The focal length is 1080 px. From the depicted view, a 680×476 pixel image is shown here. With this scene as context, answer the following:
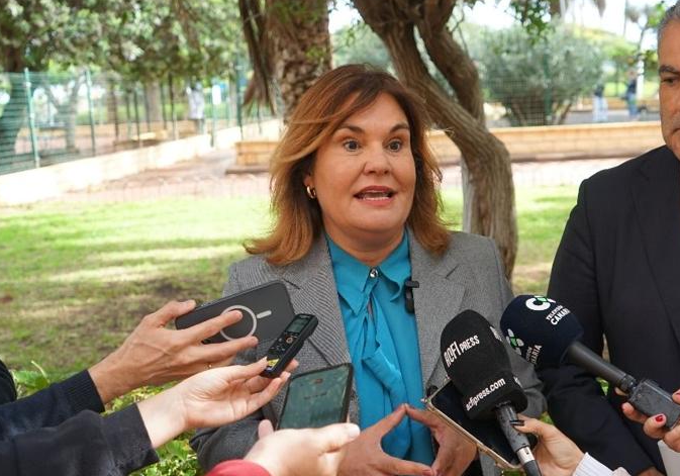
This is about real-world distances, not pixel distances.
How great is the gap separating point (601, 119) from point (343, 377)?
2913 centimetres

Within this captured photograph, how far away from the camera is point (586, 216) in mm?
2857

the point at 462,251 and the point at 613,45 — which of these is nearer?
the point at 462,251

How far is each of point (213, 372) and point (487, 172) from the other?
531 cm

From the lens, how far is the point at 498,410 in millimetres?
2131

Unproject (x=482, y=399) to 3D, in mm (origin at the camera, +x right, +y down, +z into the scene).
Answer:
(281, 319, 2104)

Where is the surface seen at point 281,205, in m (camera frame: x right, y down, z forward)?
(-0.15, -0.09, 2.91)

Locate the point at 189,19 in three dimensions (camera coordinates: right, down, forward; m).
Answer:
(-1.29, -1.87, 9.56)

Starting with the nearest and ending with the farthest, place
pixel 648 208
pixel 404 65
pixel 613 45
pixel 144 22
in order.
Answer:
pixel 648 208, pixel 404 65, pixel 144 22, pixel 613 45

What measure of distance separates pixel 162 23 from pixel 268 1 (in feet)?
62.2

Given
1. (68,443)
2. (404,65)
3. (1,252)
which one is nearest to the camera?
(68,443)

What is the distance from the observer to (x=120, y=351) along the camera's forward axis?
8.47 feet

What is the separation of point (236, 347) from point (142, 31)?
22.2 metres

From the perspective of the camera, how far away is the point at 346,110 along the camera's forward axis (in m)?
2.77

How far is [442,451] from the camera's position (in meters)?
2.47

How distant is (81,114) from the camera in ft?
88.5

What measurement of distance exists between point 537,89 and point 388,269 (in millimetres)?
24422

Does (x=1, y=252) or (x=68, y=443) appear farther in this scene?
(x=1, y=252)

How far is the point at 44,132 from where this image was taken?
22397 mm

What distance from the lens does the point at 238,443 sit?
2.55m

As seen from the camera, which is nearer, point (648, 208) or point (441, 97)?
point (648, 208)

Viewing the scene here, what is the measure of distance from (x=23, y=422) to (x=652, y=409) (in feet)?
4.43

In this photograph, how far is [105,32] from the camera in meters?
24.1
